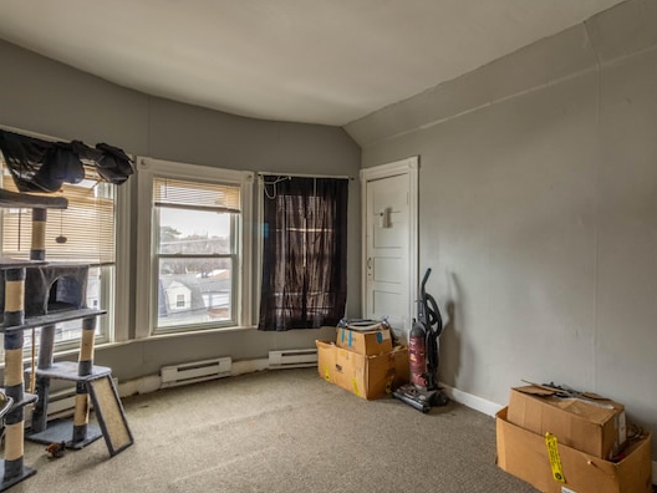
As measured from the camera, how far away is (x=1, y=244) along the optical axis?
8.14 feet

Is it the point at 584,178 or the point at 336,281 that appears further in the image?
the point at 336,281

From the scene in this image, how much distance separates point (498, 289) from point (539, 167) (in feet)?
3.06

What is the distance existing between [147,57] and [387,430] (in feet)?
10.4

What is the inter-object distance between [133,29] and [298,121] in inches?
71.9

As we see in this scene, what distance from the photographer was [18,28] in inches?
91.8

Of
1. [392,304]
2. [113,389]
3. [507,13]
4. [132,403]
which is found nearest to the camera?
[507,13]

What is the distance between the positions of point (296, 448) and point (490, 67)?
9.70 feet

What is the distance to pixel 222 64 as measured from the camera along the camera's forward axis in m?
2.72

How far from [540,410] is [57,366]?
306 cm

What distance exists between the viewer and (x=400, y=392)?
10.1 feet

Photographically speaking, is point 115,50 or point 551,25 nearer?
point 551,25

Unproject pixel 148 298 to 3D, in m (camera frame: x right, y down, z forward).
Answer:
(-1.59, 0.46, 3.25)

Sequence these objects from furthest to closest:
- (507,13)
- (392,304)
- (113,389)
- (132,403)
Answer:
(392,304)
(132,403)
(113,389)
(507,13)

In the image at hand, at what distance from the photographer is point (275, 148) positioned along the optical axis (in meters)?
3.89

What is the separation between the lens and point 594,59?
7.31 feet

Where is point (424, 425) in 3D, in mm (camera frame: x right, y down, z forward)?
(711, 1312, 2641)

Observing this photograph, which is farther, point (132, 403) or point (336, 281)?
point (336, 281)

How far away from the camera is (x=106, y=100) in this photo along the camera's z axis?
301 centimetres

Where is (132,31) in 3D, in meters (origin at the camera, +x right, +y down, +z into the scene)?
(-1.23, -1.35, 2.33)

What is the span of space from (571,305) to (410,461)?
1.44m

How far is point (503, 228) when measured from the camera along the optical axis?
9.01 ft

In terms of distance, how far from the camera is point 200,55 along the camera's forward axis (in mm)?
2602
